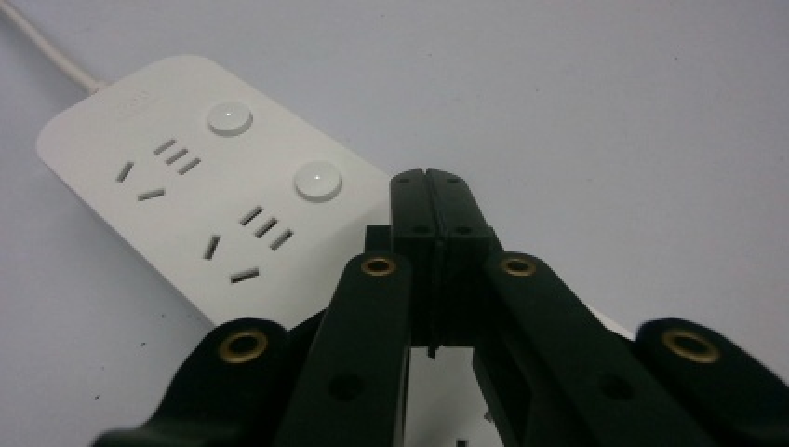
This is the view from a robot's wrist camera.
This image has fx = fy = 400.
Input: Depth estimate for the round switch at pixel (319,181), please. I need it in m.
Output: About 0.125m.
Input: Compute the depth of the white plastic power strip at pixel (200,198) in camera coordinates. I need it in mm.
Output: Somewhere near 122mm.
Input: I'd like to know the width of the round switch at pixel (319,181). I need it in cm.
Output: Maybe 1.4cm.
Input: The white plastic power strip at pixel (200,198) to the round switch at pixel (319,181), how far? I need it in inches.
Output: Roughly 1.4in in a straight line.
